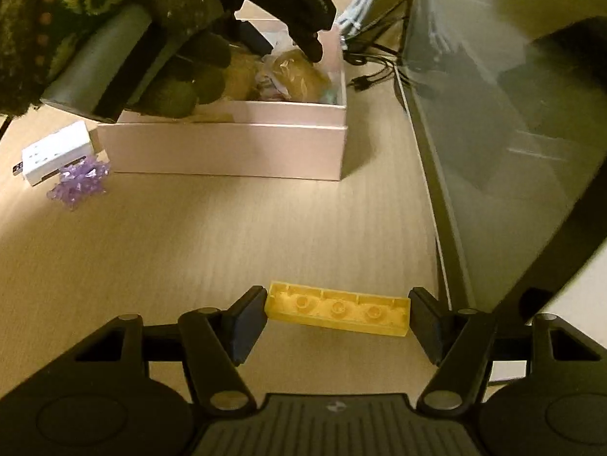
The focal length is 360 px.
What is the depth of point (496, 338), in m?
0.081
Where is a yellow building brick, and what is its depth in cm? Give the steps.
Position in the image: (339, 310)
Edges: (335, 329), (340, 290)
Span in the image = sqrt((340 - 335)**2 + (329 - 290)**2) = 39 px
Actual span ~ 1.6 cm
Depth = focal length * actual span / span in the image = 360 * 1.6 / 39 = 14.8 cm
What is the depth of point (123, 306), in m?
0.197
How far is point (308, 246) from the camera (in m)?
0.246
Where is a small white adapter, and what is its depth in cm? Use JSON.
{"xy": [57, 155], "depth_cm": 25.8}
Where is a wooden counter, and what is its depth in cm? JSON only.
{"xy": [186, 245], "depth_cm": 23.5}
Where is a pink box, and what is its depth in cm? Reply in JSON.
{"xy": [230, 145], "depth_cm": 26.2}
